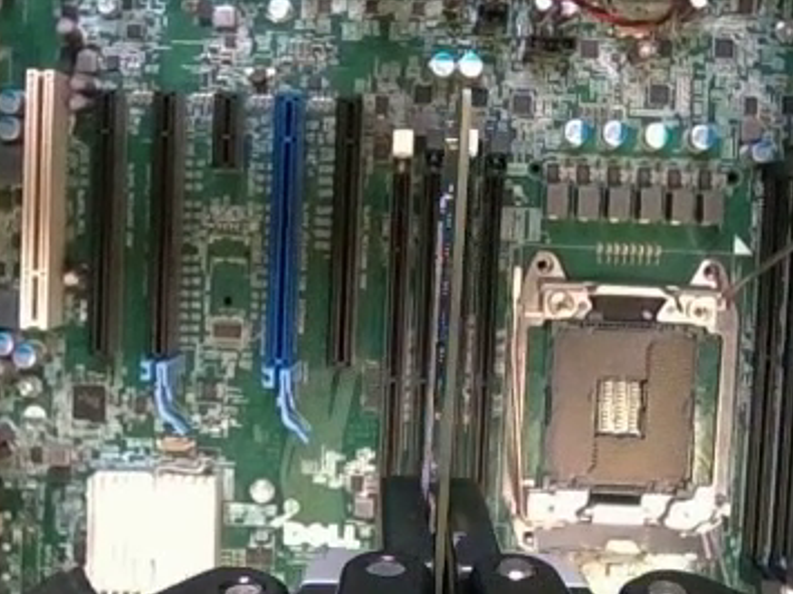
Prompt: Hey, in this wrist-cam shot, is the square processor socket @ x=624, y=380 down or up from the green motherboard @ x=628, y=150?
(a) down (b) up
Response: a

Prompt: Suppose the fingers open to 8 centimetres. Is the square processor socket too wide to slip between them?
(a) No (b) Yes
Response: a

